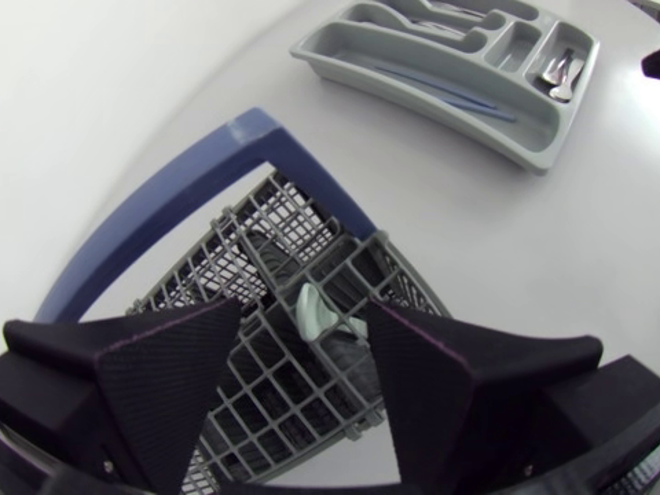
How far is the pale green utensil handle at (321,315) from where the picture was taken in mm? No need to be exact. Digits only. 139
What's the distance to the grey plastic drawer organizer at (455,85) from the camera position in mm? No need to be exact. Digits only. 309
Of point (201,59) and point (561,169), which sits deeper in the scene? point (201,59)
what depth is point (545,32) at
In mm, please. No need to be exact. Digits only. 250
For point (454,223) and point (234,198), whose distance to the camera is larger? point (234,198)
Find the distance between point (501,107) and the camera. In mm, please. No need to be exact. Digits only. 278
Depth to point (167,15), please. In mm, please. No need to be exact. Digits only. 397
